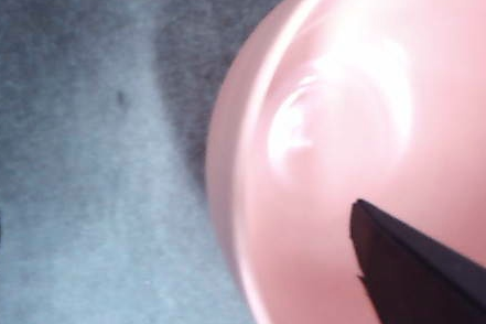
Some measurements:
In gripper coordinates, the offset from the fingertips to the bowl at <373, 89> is 61 millimetres to the right, 17 millimetres up and 46 millimetres forward.
